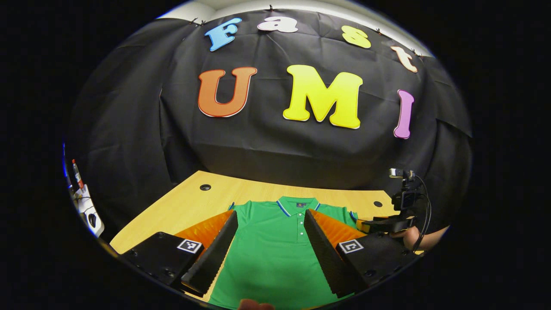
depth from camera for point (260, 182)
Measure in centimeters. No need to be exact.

65 cm

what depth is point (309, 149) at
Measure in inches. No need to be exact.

22 in

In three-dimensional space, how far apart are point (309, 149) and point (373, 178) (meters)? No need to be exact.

0.41 m

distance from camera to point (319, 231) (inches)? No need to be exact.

4 in

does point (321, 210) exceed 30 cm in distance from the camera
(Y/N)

Y

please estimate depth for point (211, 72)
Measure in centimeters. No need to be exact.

52 cm

